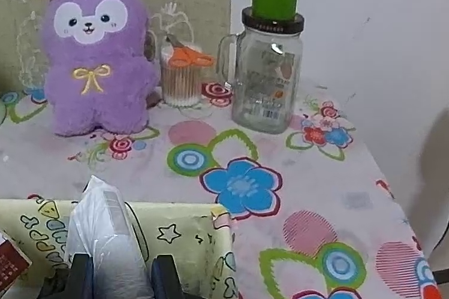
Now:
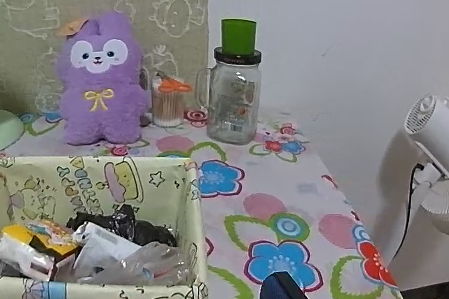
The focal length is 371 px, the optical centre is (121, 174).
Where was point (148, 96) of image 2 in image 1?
[156, 69]
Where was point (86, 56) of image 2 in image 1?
[73, 22]
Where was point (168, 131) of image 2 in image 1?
[182, 113]
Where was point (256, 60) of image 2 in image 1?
[298, 28]
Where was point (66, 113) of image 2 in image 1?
[53, 96]
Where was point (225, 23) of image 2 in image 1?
out of view
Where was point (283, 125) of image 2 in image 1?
[324, 104]
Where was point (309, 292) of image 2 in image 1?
out of view
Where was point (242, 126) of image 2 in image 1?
[278, 111]
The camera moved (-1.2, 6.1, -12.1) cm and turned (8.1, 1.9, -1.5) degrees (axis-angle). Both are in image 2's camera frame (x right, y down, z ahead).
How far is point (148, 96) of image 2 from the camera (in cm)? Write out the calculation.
In image 1: (156, 69)
Lens distortion: small
Without the rotation = (156, 69) rotated by (-8.1, -1.9, 1.5) degrees = (145, 125)
Disparity in y = 125 - 96 = 29 px
Pixels from centre = 125 - 174 = -49 px
Depth = (focal length * move down - pixels from centre * move ahead) / disparity = (371 * 6.1 - (-49) * (-12.1)) / 29 = (2263.1 - 592.9) / 29 = 1670.2 / 29 = 57.6 cm
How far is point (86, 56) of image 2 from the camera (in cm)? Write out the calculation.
In image 1: (73, 22)
Lens distortion: too large to triangulate
Depth by eye ≈ 55.6 cm
